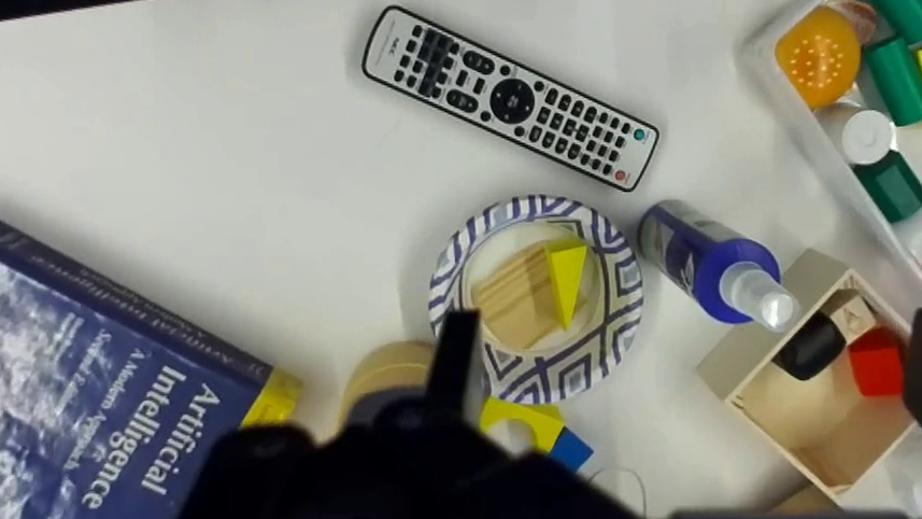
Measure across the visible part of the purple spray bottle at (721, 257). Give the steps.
True span ≈ 4.9 cm
Edge pixels: (698, 305), (735, 232)
Span in the image = √((735 - 698)² + (305 - 232)²) = 82 px
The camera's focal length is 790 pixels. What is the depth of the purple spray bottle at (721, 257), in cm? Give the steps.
Distance from the camera = focal length × true span / span in the image = 790 × 4.9 / 82 = 47.2 cm
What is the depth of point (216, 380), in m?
0.503
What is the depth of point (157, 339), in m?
0.494
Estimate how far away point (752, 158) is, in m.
0.601
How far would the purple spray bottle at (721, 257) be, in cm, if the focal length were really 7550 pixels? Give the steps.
Distance from the camera = focal length × true span / span in the image = 7550 × 4.9 / 82 = 451.2 cm
